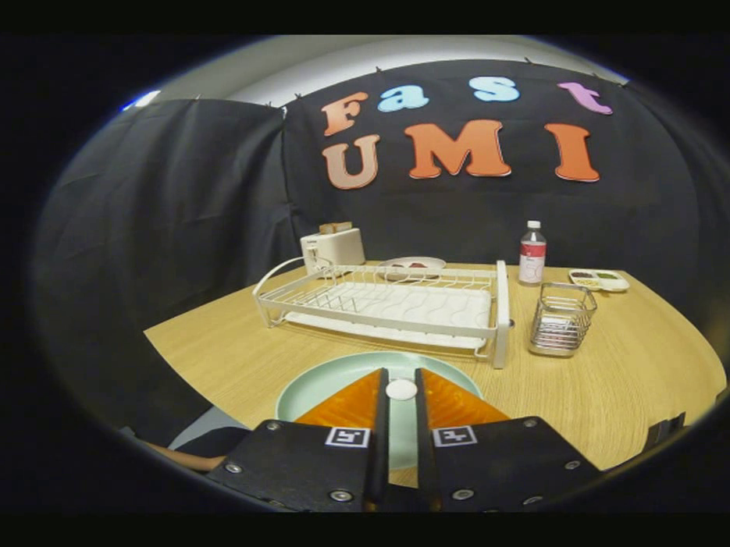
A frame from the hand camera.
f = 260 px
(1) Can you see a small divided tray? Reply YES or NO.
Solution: YES.
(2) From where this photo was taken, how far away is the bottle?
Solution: 19.8 in.
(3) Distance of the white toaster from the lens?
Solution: 28.7 in.
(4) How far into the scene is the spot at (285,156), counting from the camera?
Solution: 42.1 in.
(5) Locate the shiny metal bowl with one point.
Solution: I can't answer that: there isn't a shiny metal bowl in the photo.
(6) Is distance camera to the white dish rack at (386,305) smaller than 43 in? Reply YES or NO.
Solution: YES.
